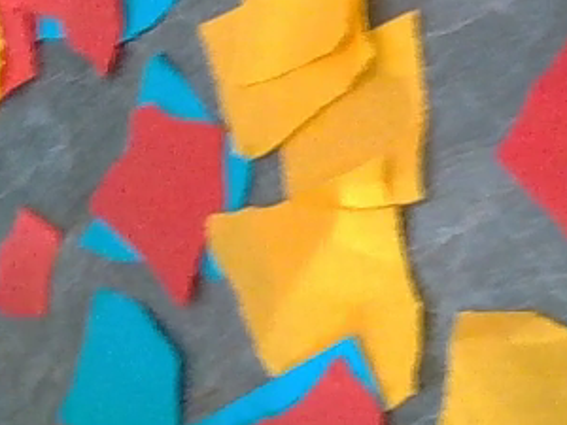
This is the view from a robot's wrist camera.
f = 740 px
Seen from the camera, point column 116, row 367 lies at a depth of 26.6 centimetres.
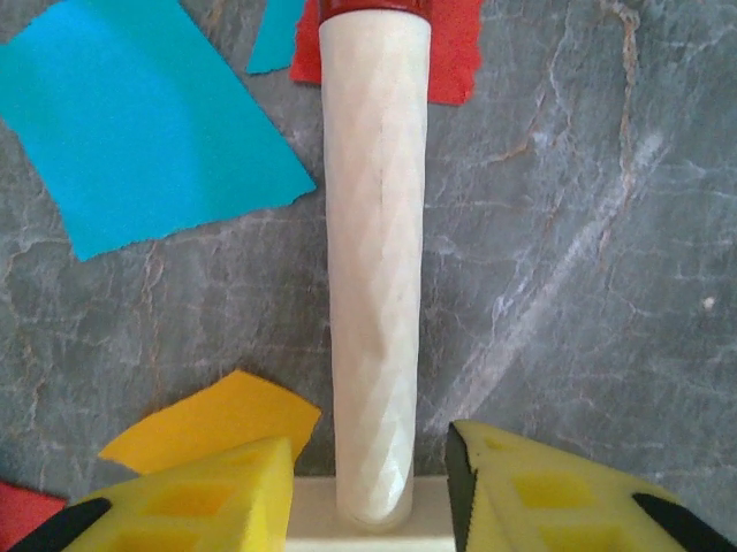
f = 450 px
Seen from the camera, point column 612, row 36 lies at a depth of 10.6 centimetres.
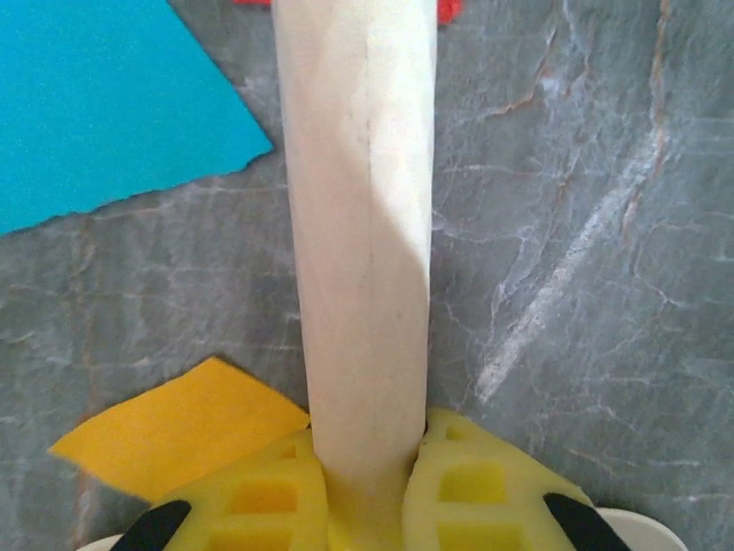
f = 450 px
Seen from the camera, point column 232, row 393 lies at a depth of 10.3 centimetres.
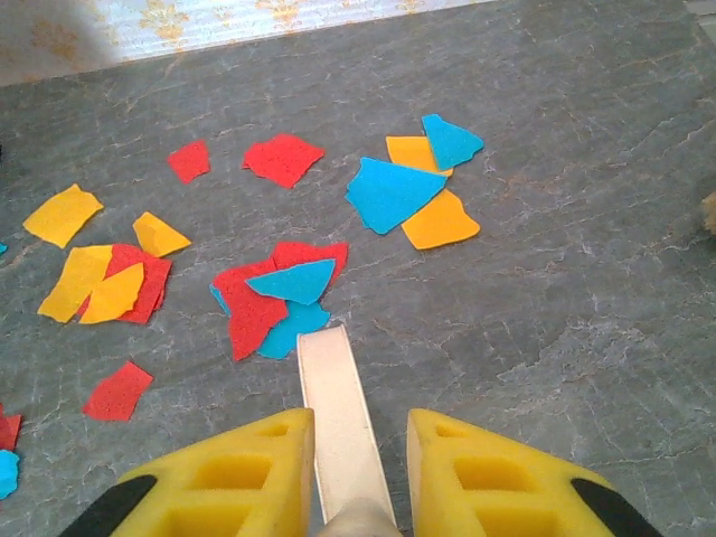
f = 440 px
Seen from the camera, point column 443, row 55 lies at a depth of 44.9 centimetres.
